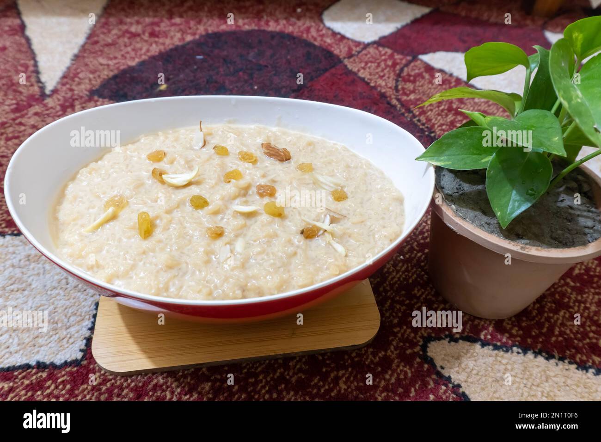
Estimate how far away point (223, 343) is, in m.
0.366
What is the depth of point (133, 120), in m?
0.406
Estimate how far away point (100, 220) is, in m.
0.364
